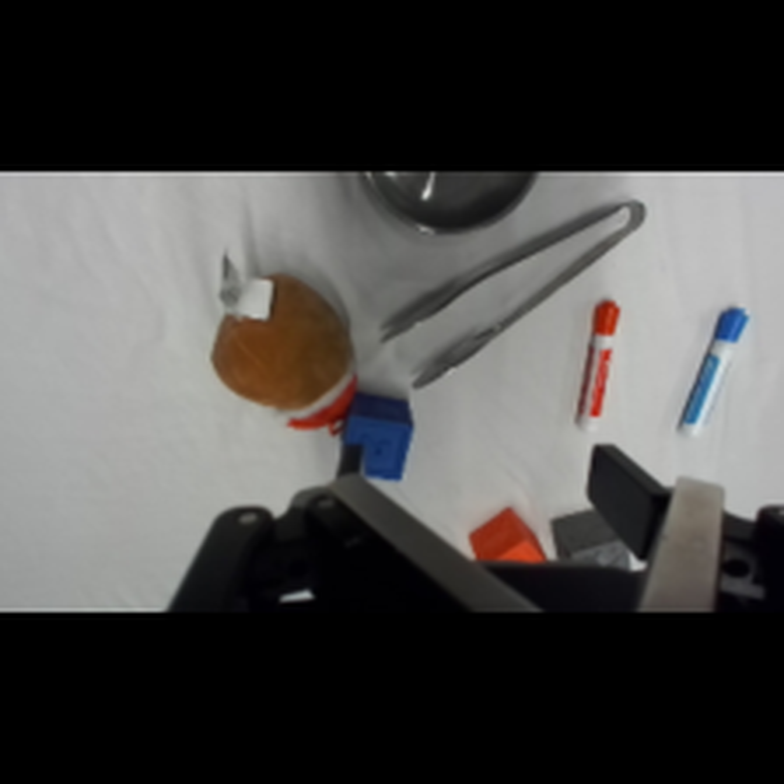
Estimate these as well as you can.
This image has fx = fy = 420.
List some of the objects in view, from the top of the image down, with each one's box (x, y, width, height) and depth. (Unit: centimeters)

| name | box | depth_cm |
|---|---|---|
| metal bowl | [364, 172, 172, 62] | 33.8 |
| metal tongs | [385, 203, 263, 185] | 37.2 |
| red marker | [578, 301, 42, 129] | 38.2 |
| blue marker | [679, 308, 70, 130] | 39.6 |
| blue cube | [343, 396, 70, 87] | 36.3 |
| orange cube | [472, 508, 74, 56] | 43.2 |
| dark gray cube | [553, 511, 81, 59] | 43.6 |

